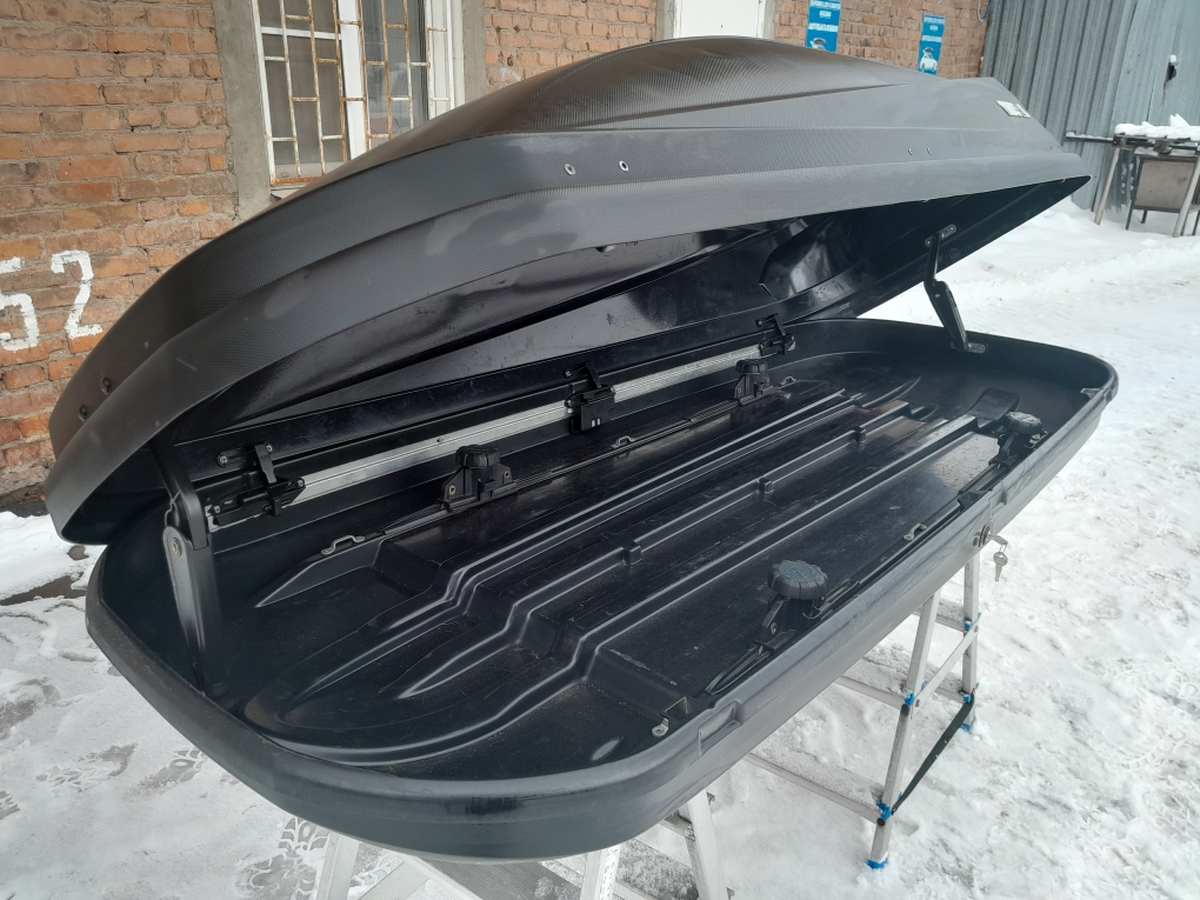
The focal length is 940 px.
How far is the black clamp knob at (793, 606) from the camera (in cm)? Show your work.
Edge pixels: (785, 560), (785, 633)
Actual size ≈ 8.6 cm
Size in pixels = 633 − 560 = 73 px
Distance = focal length × actual size / size in pixels = 940 × 8.6 / 73 = 110.7 cm
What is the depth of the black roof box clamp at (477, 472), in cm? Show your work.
Edge pixels: (444, 482), (511, 482)
Actual size ≈ 10.6 cm
Size in pixels = 511 − 444 = 67 px
Distance = focal length × actual size / size in pixels = 940 × 10.6 / 67 = 148.7 cm
